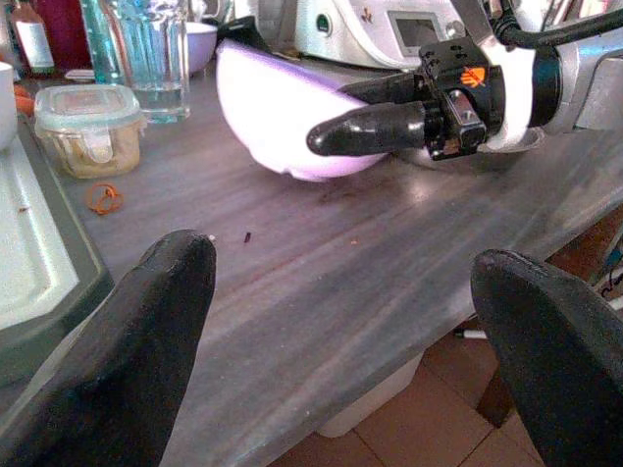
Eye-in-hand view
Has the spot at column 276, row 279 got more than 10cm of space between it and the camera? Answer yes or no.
Yes
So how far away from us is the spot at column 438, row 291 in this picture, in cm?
Around 21.4cm
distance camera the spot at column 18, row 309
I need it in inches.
Around 6.1in
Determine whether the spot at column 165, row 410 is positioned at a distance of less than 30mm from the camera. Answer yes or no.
No
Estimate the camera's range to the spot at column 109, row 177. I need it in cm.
Around 30.0cm
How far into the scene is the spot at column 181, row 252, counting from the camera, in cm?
Around 8.4cm
